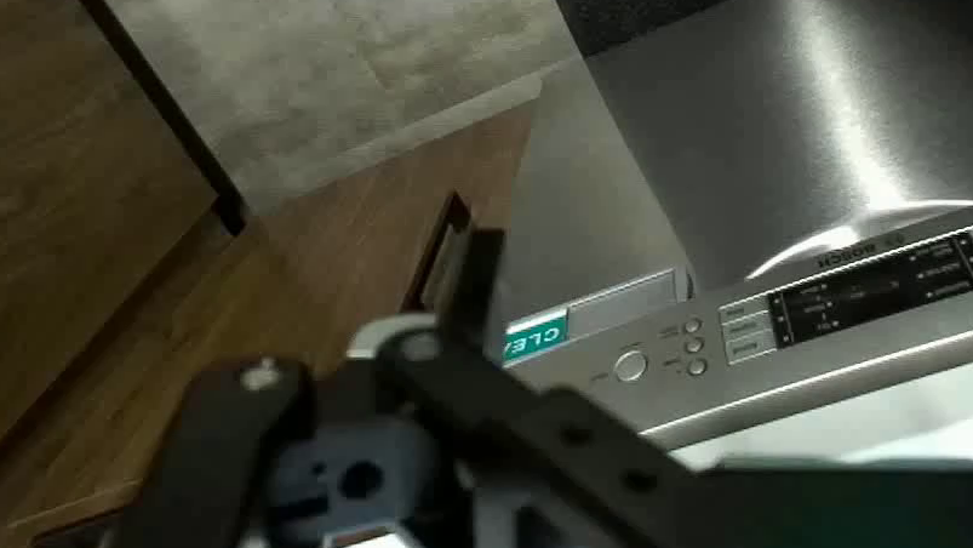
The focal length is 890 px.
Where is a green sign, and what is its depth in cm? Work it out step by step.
Pixel: (534, 335)
Opposite edges: (504, 345), (566, 324)
Size in pixels = √((566 - 504)² + (345 - 324)²) = 65 px
Actual size ≈ 4.8 cm
Depth = focal length × actual size / size in pixels = 890 × 4.8 / 65 = 65.7 cm
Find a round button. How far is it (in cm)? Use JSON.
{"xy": [631, 363], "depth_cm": 54.4}
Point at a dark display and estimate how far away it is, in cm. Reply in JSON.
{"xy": [933, 272], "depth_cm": 49.5}
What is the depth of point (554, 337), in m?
0.614
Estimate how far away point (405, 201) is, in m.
1.064
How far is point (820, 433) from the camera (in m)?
0.462
